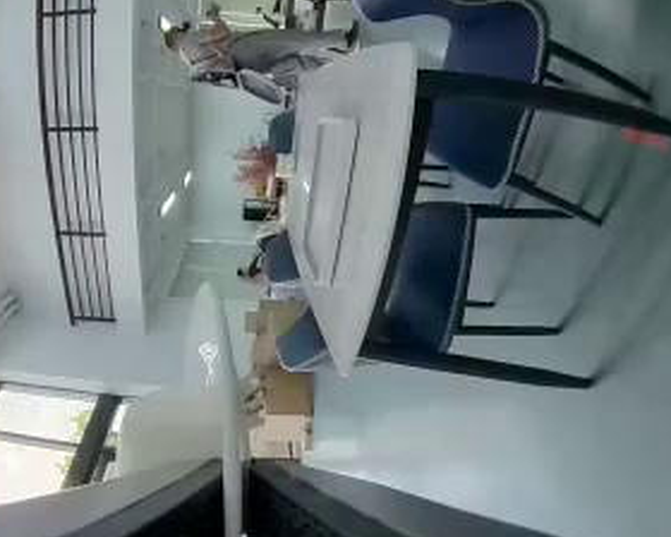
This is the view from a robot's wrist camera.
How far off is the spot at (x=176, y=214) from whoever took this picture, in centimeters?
634.7 centimeters

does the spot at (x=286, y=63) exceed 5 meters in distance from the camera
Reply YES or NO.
NO

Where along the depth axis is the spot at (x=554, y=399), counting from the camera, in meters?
1.087 meters

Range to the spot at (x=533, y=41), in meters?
0.641 meters

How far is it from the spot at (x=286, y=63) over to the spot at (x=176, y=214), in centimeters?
455.2 centimeters

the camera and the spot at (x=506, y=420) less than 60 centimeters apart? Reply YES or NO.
NO

